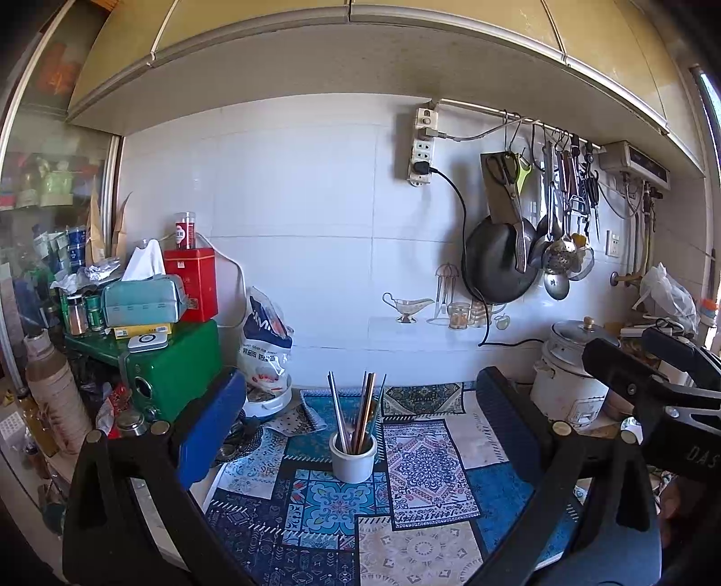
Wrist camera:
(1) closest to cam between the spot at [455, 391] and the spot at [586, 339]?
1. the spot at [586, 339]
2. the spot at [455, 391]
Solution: 1
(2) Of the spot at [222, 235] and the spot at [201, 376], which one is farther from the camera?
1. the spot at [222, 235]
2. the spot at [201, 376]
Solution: 1
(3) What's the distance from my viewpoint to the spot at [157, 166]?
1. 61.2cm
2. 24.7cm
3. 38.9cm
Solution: 1
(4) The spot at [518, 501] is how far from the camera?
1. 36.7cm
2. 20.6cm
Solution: 1
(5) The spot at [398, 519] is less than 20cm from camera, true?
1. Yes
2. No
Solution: 2
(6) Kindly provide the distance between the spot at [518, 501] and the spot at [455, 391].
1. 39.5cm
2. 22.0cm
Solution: 1
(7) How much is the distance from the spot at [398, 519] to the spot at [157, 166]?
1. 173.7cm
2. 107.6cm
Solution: 2
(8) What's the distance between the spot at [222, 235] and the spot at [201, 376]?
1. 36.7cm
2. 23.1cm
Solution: 1
